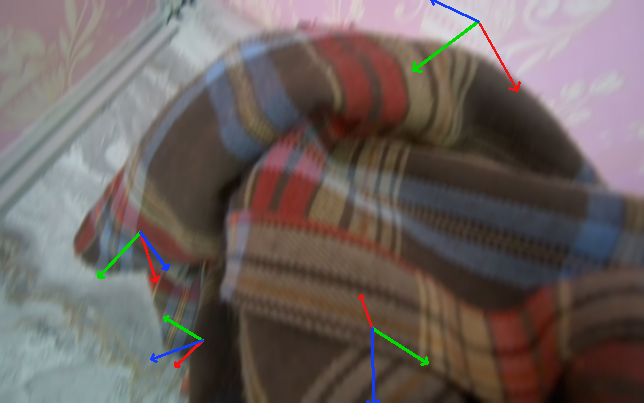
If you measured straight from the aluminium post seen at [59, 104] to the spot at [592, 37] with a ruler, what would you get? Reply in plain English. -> The aluminium post seen at [59, 104] and the spot at [592, 37] are 526 mm apart.
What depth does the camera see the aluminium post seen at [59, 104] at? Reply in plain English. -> Along the camera's viewing axis, the aluminium post seen at [59, 104] is 273 mm out.
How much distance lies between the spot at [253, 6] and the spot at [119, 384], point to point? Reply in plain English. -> Straight-line distance, the spot at [253, 6] to the spot at [119, 384]: 394 mm.
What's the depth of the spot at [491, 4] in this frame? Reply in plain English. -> The range from the camera to the spot at [491, 4] is 262 mm.
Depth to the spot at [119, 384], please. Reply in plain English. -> The estimated depth of the spot at [119, 384] from the camera is 181 mm.
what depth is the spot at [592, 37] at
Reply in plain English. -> Relative to the camera, the spot at [592, 37] sits at a depth of 255 mm.
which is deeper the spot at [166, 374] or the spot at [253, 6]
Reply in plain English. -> Seen from the camera, of the spot at [166, 374] and the spot at [253, 6] the further one is the spot at [253, 6].
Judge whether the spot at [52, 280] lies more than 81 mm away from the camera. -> Yep.
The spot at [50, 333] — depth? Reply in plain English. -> The estimated depth of the spot at [50, 333] from the camera is 178 mm.
